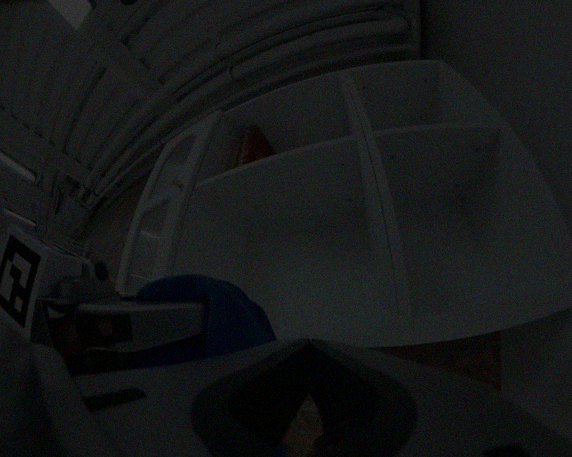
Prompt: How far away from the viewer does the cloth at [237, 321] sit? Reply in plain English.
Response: Roughly 13.3 cm from the viewpoint.

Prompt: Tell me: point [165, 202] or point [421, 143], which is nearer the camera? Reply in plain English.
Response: The nearer one is point [421, 143].

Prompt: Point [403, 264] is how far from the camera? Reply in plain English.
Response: The depth is 18.7 cm.

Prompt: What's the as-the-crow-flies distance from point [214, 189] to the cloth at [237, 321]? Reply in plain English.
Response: About 38.0 cm.

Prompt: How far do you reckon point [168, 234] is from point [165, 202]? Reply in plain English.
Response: About 13.3 cm apart.

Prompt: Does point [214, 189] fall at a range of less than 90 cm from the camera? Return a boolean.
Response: true

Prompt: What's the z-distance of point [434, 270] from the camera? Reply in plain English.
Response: Approximately 34.9 cm.

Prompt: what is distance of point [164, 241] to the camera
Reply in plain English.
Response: Maybe 38.0 cm.

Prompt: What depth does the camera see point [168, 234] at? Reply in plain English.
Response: Estimated at 38.4 cm.

